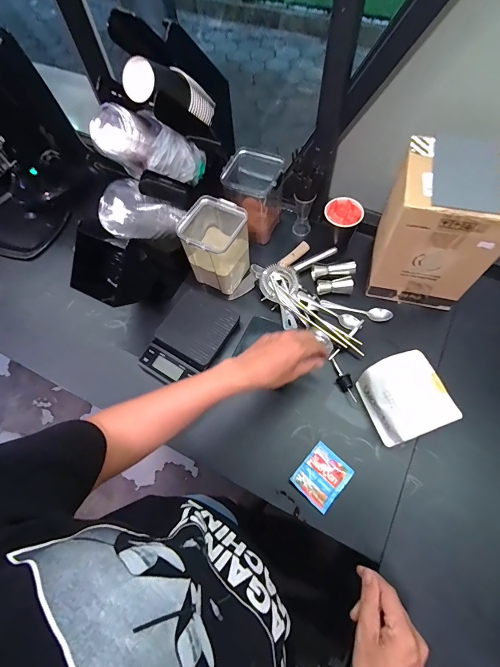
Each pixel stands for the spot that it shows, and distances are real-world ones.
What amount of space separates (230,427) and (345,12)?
67.3cm

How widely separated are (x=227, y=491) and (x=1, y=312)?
104.1 centimetres

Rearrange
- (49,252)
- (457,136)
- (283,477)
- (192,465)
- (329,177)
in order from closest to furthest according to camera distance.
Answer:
(283,477)
(457,136)
(329,177)
(49,252)
(192,465)

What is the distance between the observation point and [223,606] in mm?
316

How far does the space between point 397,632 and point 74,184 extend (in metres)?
1.07

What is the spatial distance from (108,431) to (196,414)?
4.40 inches

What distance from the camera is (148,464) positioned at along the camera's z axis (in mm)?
1447

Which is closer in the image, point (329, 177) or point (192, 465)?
point (329, 177)

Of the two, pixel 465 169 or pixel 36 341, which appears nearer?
pixel 465 169

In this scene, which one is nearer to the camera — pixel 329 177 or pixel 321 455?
pixel 321 455

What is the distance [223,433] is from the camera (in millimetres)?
627

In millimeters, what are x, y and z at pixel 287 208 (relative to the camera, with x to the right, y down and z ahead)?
(92, -307, 811)

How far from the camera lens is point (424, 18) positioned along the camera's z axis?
46.0cm

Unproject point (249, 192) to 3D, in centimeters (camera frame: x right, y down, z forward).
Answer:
(-0.1, -29.5, 69.2)

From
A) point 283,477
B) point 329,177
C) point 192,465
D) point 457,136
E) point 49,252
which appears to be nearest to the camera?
point 283,477

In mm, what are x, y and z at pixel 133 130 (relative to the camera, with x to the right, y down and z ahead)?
(-179, -311, 507)

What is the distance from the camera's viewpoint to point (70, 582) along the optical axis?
0.19 m

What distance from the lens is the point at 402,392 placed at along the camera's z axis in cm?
55.3

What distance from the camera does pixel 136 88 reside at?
49.8 cm

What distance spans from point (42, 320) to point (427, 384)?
2.655 ft

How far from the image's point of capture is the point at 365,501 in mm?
558

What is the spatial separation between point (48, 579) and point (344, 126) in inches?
29.23

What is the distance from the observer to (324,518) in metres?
0.55
